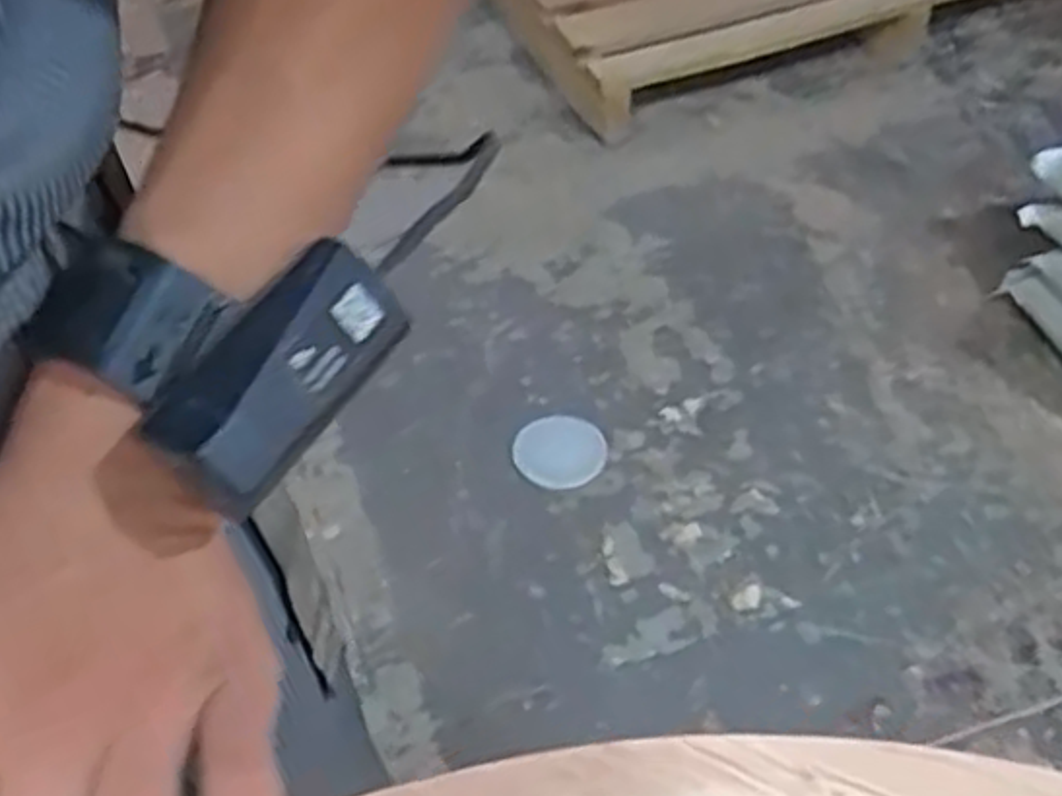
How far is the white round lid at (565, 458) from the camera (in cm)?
148.3
